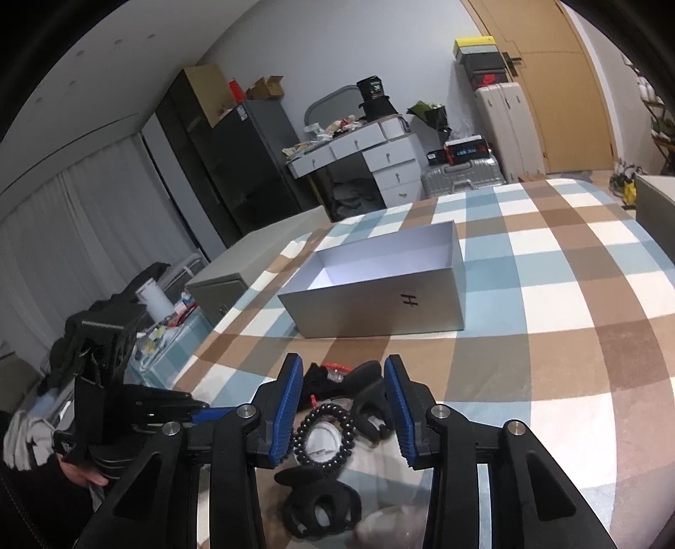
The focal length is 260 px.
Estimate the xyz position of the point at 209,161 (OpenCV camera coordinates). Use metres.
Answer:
(-1.385, -1.341, 2.148)

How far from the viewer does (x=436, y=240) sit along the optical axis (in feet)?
0.871

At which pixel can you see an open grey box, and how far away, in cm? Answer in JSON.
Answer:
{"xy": [380, 287], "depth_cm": 21.4}

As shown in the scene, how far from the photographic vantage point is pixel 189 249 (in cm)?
296.6

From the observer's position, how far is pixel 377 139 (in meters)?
1.476

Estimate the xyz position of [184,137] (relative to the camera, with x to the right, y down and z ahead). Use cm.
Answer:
(-173.8, -169.1, 203.9)

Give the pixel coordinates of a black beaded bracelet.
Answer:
(325, 435)

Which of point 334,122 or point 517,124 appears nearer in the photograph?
point 517,124

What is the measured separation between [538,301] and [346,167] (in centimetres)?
222.8

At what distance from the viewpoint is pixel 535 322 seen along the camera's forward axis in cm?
17.4

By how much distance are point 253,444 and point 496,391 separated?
158mm

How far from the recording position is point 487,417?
137mm

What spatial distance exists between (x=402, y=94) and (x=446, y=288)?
2.086m

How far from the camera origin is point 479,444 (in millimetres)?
60

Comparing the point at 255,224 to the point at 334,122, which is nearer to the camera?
the point at 334,122

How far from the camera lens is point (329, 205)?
2.153m

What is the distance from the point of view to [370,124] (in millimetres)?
1429

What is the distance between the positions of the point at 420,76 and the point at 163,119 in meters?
2.741

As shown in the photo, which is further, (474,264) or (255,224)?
(255,224)

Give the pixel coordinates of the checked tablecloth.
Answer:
(570,296)
